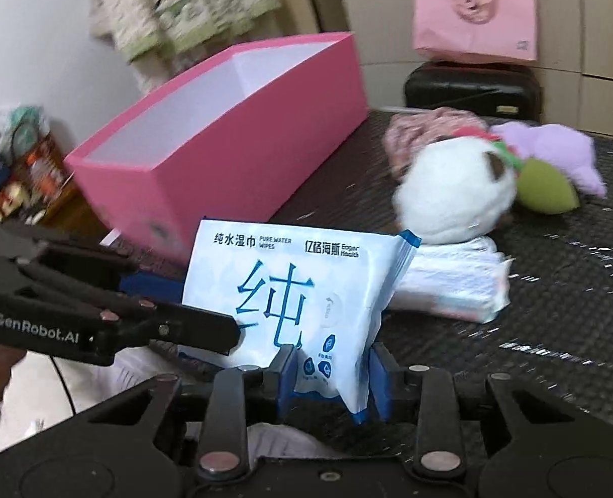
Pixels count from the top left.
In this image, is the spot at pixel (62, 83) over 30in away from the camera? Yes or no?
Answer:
Yes
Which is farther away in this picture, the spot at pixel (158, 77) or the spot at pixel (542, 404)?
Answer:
The spot at pixel (158, 77)
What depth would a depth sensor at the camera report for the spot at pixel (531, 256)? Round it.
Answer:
9in
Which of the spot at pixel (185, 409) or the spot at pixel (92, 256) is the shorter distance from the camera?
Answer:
The spot at pixel (185, 409)
